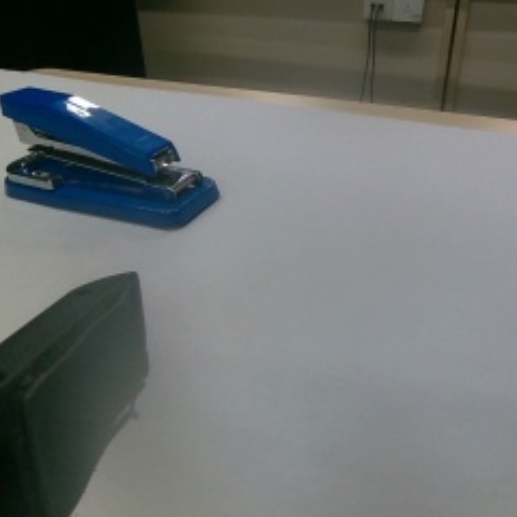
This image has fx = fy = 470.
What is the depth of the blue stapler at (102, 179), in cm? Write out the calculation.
Real size ~ 5.8 cm
Endpoints: (96, 215), (115, 115)
Size in the image = sqrt((115 - 96)**2 + (215 - 115)**2) = 102 px
Distance from the camera = focal length * real size / size in the image = 470 * 5.8 / 102 = 26.7 cm
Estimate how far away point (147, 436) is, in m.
0.153
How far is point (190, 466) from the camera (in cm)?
14.4
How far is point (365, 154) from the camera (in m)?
0.342
